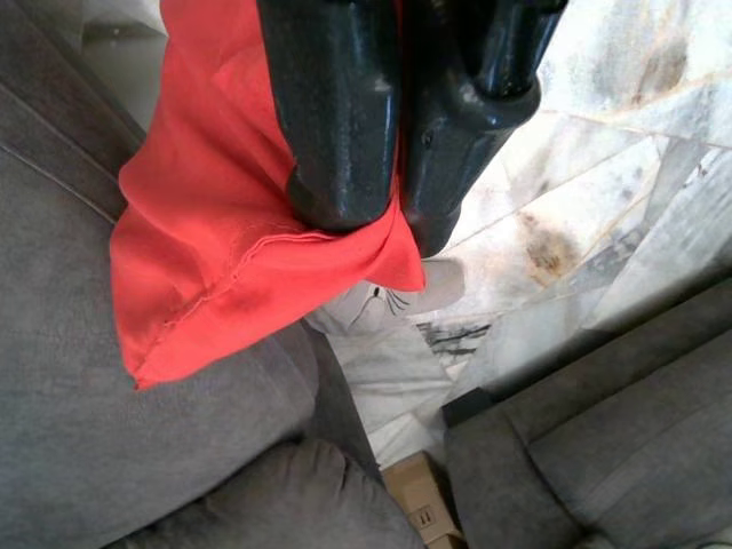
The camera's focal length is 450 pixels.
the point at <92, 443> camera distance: 38.4 centimeters
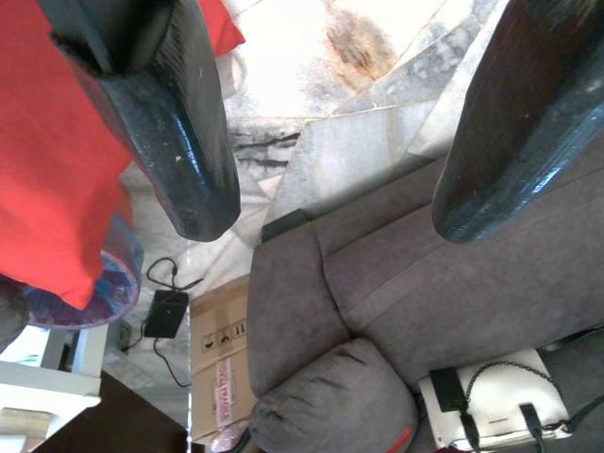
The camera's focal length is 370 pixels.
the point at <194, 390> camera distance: 102.8 centimeters
